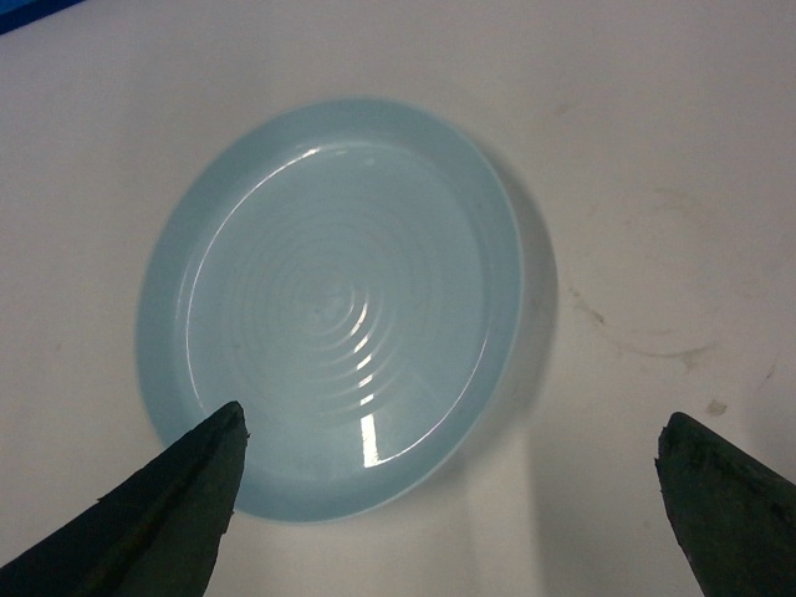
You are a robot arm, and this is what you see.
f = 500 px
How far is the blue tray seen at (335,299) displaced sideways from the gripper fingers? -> left: 0.043m
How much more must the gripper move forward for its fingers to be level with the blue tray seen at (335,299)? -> 0.117m
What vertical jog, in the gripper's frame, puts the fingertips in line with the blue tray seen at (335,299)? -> down: 0.036m
